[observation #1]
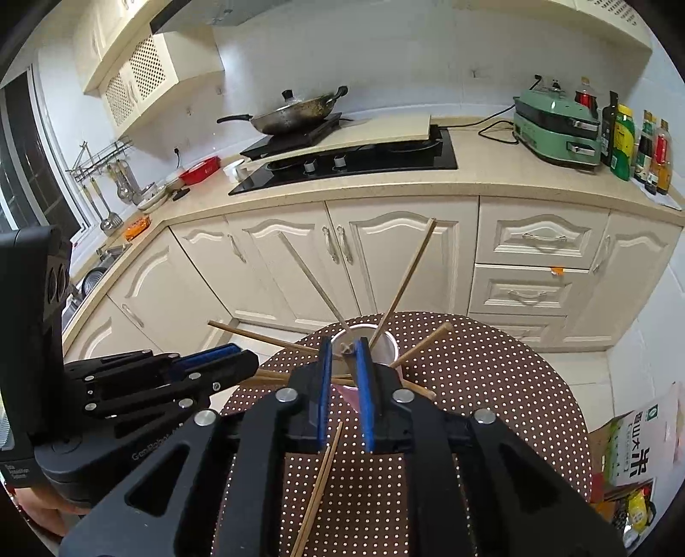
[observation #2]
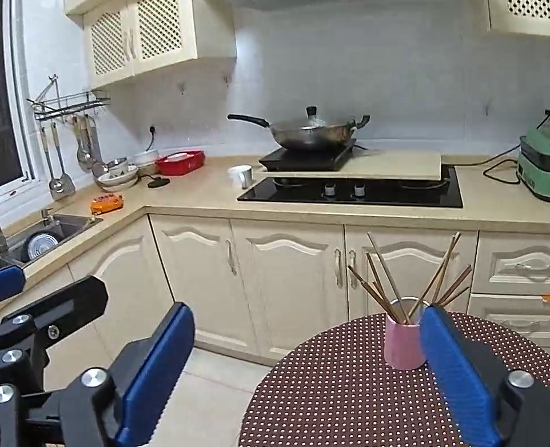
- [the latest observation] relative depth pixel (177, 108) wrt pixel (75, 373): 0.768 m
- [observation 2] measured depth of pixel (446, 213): 0.911 m
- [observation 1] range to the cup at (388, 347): 0.275 m
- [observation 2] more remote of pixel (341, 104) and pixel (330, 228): pixel (341, 104)
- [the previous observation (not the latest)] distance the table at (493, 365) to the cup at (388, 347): 0.174 m
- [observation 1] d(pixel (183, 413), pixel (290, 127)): 0.897 m
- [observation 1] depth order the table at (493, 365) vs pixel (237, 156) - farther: pixel (237, 156)
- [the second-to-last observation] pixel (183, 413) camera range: 0.083 m
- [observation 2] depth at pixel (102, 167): 1.680 m
